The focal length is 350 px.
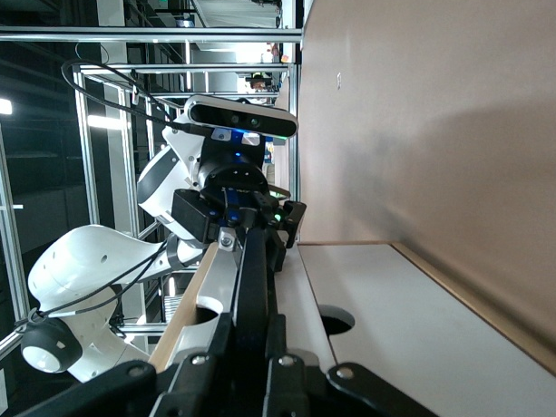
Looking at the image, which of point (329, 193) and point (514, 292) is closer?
point (514, 292)

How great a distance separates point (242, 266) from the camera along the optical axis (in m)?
0.188

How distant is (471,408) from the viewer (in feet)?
0.449

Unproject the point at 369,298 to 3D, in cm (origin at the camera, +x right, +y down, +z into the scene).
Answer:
(6.1, 6.0, 23.5)

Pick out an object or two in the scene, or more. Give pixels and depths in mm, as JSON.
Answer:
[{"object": "handle", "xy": [250, 277], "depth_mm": 174}]

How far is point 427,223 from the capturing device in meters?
0.316

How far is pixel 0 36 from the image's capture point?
1.194 m

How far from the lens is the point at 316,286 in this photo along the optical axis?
0.259 meters

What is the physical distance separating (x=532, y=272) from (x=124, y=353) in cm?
76.2

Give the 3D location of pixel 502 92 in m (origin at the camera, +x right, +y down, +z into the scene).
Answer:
(0.137, -0.071, 0.212)

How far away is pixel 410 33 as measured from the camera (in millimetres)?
347

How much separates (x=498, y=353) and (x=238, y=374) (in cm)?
13.1

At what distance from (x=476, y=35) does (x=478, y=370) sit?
0.211 metres

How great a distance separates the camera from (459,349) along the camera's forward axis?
0.176 metres

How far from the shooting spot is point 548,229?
0.178 m

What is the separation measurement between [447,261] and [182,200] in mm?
229

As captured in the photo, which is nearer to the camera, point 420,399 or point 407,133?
point 420,399

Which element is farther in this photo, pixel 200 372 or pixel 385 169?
pixel 385 169
